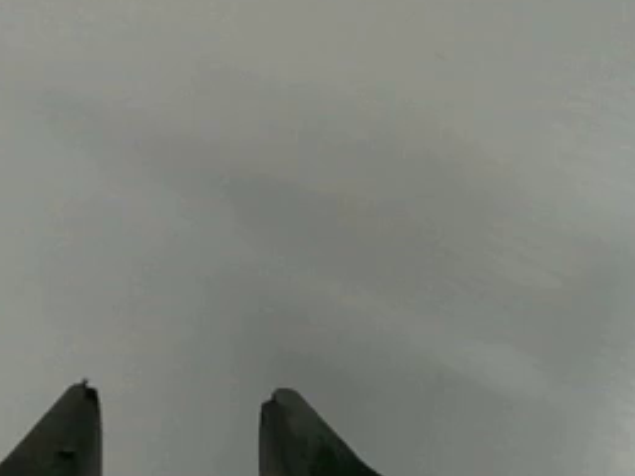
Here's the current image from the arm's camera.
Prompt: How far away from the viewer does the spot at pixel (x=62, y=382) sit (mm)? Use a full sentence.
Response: The camera is separated from the spot at pixel (x=62, y=382) by 308 mm.

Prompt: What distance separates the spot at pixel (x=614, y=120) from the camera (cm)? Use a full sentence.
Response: The spot at pixel (x=614, y=120) lies at roughly 27.3 cm from the camera.

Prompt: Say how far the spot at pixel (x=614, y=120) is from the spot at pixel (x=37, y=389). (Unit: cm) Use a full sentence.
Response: The distance separating the spot at pixel (x=614, y=120) and the spot at pixel (x=37, y=389) is roughly 19.4 cm.

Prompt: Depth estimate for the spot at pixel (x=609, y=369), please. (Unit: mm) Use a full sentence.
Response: The spot at pixel (x=609, y=369) lies at roughly 267 mm from the camera.

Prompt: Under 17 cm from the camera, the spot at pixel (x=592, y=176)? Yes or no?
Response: no

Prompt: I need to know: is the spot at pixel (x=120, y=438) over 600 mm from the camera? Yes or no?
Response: no

